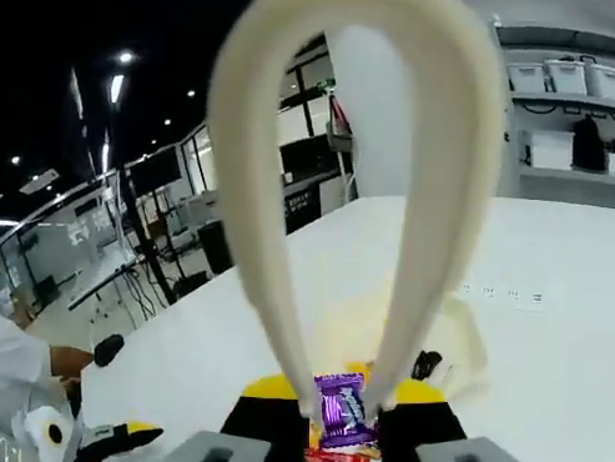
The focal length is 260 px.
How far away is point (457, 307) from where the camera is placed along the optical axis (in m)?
0.29

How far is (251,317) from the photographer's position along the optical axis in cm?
45.1

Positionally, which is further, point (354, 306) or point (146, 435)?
point (354, 306)

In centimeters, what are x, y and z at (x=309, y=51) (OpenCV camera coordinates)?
(-4.4, -254.5, 311.2)

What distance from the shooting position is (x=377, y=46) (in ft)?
6.52

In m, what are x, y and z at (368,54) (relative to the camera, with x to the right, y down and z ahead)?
(0.521, -1.713, 2.067)

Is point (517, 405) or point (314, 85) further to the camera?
point (314, 85)

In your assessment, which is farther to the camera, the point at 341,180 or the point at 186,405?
the point at 341,180

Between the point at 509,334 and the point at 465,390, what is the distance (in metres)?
0.11

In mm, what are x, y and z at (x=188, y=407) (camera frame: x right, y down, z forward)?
(-169, 230, 270)

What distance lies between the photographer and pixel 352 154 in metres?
2.60

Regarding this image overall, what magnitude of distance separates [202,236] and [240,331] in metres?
2.49

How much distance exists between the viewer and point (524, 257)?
0.38 m

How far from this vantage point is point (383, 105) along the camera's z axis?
2200 mm

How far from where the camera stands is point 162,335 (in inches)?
18.19

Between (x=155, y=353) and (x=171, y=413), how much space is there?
0.17 metres

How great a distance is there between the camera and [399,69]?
197.7 cm

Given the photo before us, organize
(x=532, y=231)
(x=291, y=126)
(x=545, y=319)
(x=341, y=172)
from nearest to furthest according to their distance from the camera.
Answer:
(x=545, y=319), (x=532, y=231), (x=341, y=172), (x=291, y=126)

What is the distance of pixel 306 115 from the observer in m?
3.58

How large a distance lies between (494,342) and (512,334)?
31 mm

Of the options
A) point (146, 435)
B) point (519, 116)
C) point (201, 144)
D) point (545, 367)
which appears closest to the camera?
point (545, 367)

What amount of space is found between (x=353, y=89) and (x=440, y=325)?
2538mm

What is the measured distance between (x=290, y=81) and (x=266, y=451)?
417.7 cm
